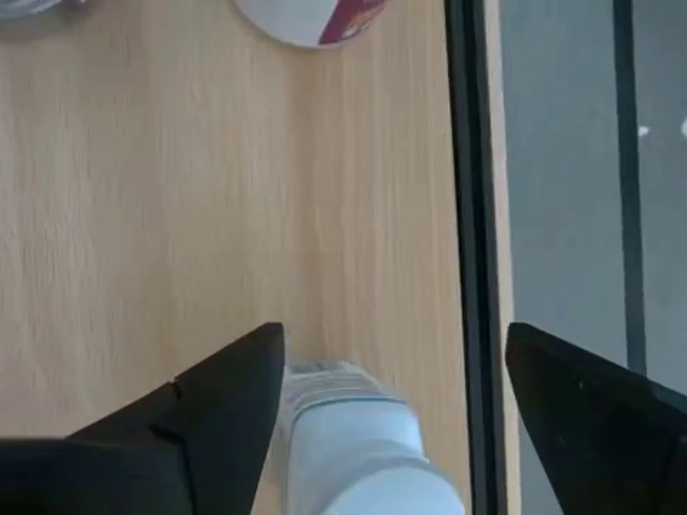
For my depth test, please say which of point (248,180) and point (630,273) is the farther object.
Answer: Point (630,273).
What depth would a depth sensor at the camera report for point (183,268)?
Answer: 17 centimeters.
dist point (630,273) to point (228,256)?
Answer: 121 centimeters.
What's the spatial distance between point (248,180) and point (298,165)?
Answer: 2 centimeters.
Camera-to-point (395,82) range?
Answer: 19 centimeters.
